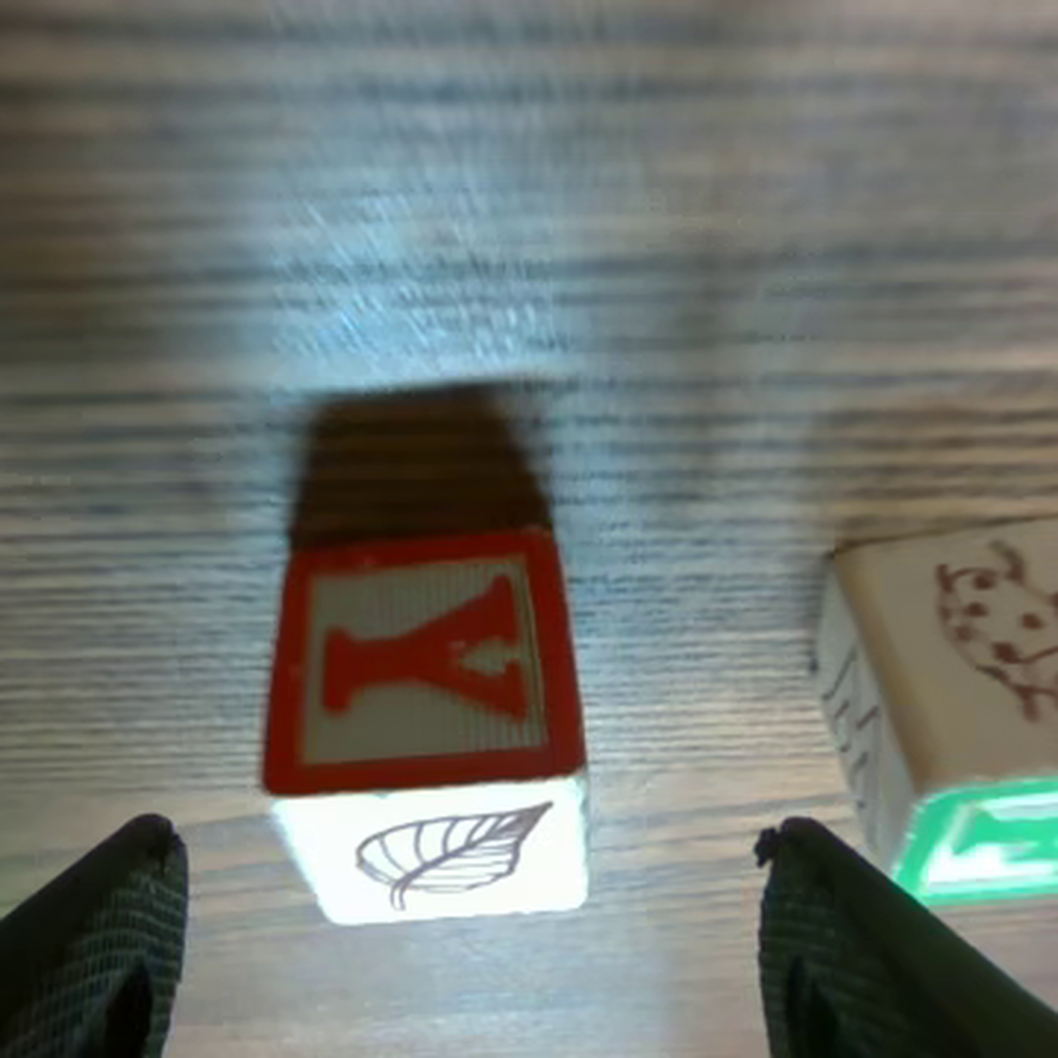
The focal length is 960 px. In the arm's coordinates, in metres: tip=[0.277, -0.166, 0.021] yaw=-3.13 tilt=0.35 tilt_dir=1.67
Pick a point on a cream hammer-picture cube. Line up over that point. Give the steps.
Cream hammer-picture cube: at (421, 750)
Spot straight below the gripper: (452, 869)
Gap right in the picture ≈ -0.003 m
Gap up in the picture ≈ 0.017 m
Picture right, in the arm's axes = (cos(yaw), sin(yaw)) = (cos(-3.13), sin(-3.13)) = (-1.000, -0.012)
Picture up, in the arm's axes = (-sin(yaw), cos(yaw)) = (0.012, -1.000)
Move = gap right × picture right + gap up × picture up = -0.003 × (-1.000, -0.012) + 0.017 × (0.012, -1.000) = (0.003, -0.017) m
Target = tip + move = (0.277, -0.166) + (0.003, -0.017) = (0.280, -0.183) m
Length of the move = √(0.003² + (-0.017)²) = 0.017 m
Lined up before moving (within 0.02 m)? 0.017 < 0.02, so yes
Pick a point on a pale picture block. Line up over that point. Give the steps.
Pale picture block: at (1041, 736)
Spot straight below the gripper: (452, 869)
Gap right in the picture ≈ 0.055 m
Gap up in the picture ≈ 0.015 m
Picture right, in the arm's axes = (cos(yaw), sin(yaw)) = (cos(-3.13), sin(-3.13)) = (-1.000, -0.012)
Picture up, in the arm's axes = (-sin(yaw), cos(yaw)) = (0.012, -1.000)
Move = gap right × picture right + gap up × picture up = 0.055 × (-1.000, -0.012) + 0.015 × (0.012, -1.000) = (-0.055, -0.016) m
Target = tip + move = (0.277, -0.166) + (-0.055, -0.016) = (0.222, -0.182) m
Length of the move = √((-0.055)² + (-0.016)²) = 0.057 m
Lined up before moving (within 0.02 m)? 0.057 ≥ 0.02, so no
